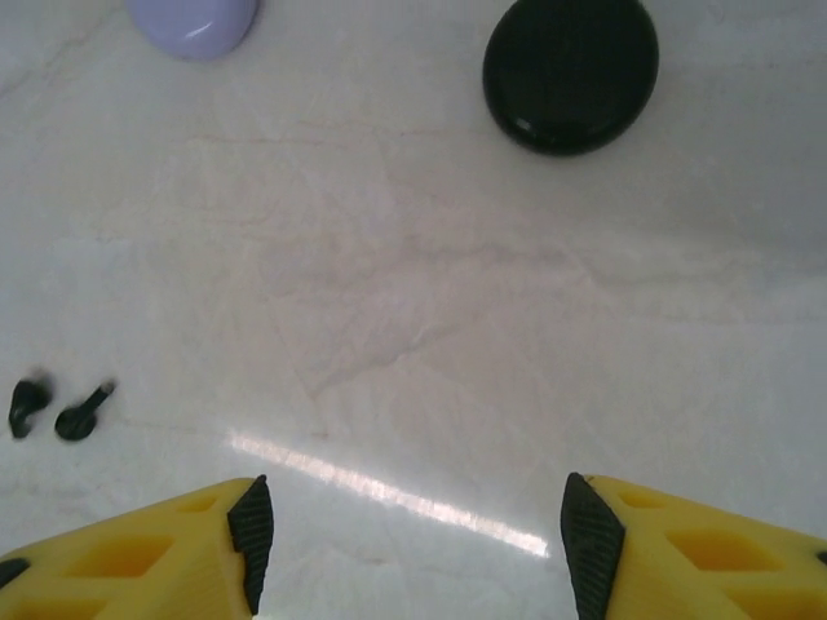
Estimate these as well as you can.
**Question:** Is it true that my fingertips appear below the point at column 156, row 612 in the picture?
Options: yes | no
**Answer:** no

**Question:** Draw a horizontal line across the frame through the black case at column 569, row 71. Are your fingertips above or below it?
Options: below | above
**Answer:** below

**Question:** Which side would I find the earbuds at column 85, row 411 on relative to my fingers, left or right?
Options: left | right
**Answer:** left

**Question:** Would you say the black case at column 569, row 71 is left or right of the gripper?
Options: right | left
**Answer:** right

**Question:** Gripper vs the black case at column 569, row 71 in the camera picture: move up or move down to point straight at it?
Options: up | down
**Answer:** up

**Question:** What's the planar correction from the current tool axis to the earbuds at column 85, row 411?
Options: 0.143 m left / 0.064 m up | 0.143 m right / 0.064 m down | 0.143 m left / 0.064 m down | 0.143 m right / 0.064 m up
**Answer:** 0.143 m left / 0.064 m down

